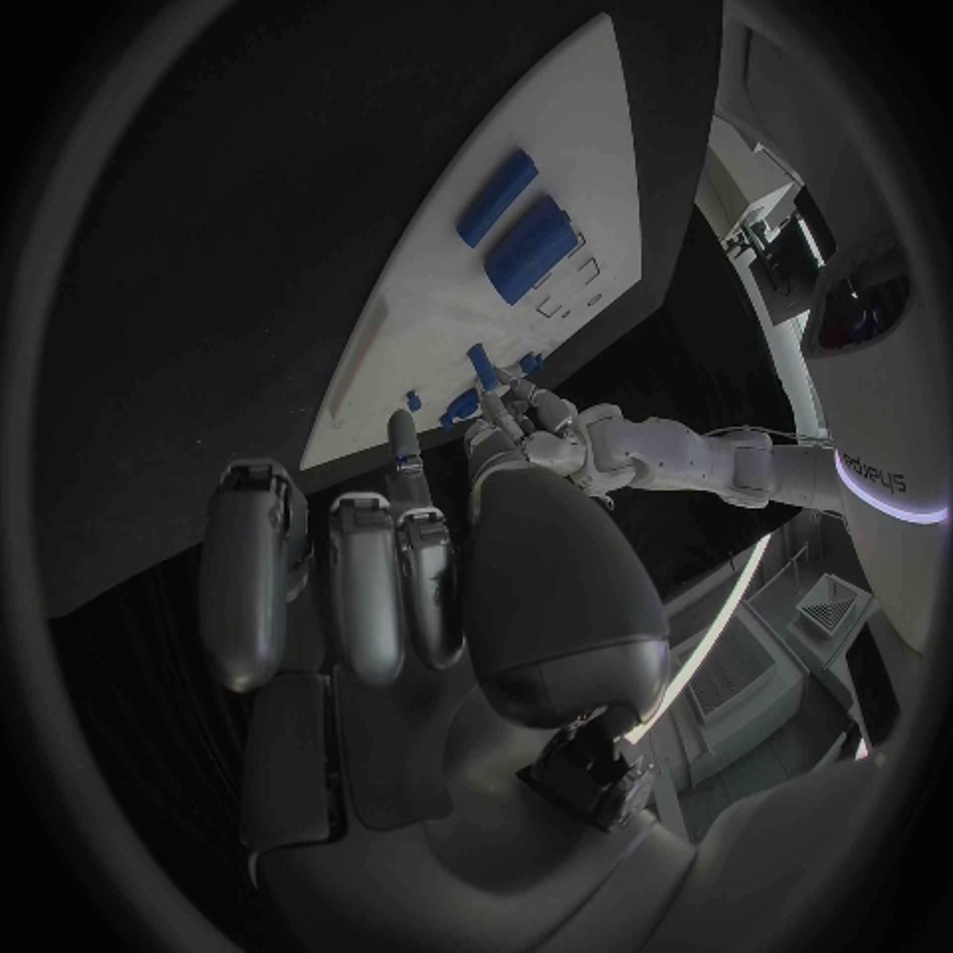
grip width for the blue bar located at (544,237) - 0.03 meters
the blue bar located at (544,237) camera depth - 0.13 meters
